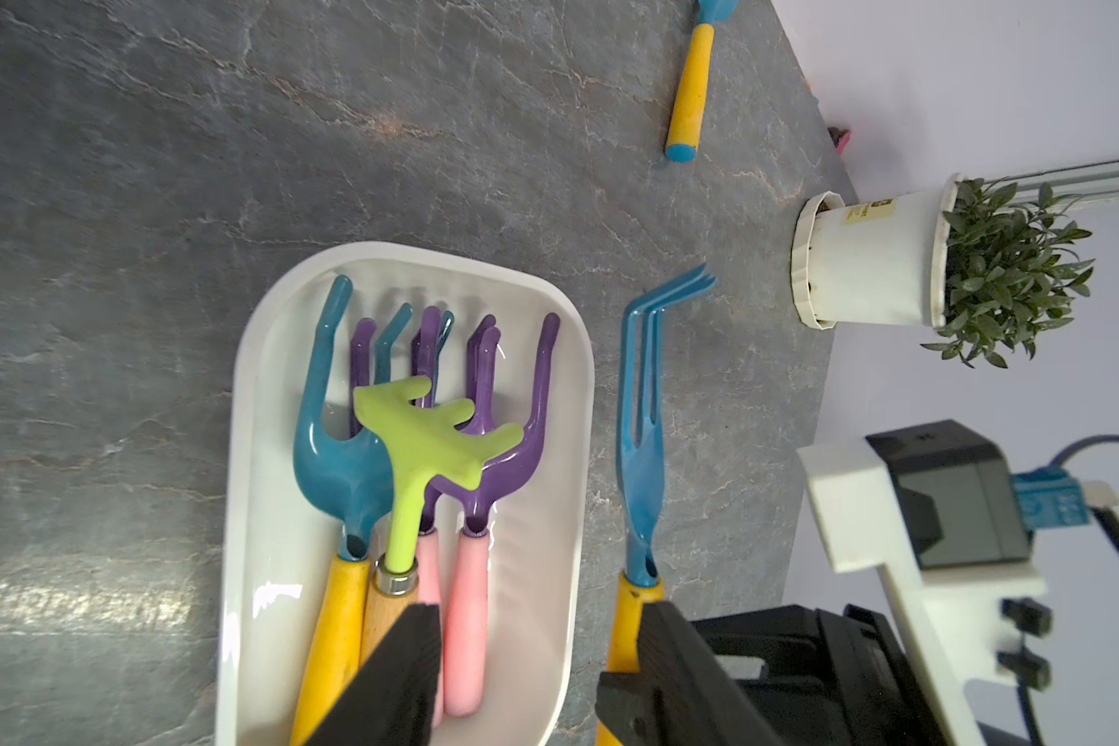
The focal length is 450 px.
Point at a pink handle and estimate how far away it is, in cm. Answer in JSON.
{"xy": [467, 606], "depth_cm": 24.6}
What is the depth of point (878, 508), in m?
0.12
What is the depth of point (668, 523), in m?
0.42
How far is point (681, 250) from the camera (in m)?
0.40
